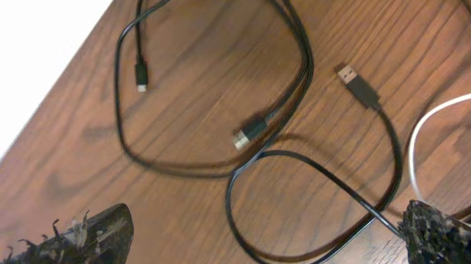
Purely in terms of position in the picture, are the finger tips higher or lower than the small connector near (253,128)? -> Lower
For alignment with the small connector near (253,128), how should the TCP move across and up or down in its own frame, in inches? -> 0.4 inches to the left, then 1.0 inches down
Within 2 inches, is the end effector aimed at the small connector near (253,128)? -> Yes
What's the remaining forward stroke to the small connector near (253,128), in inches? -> 6.2 inches
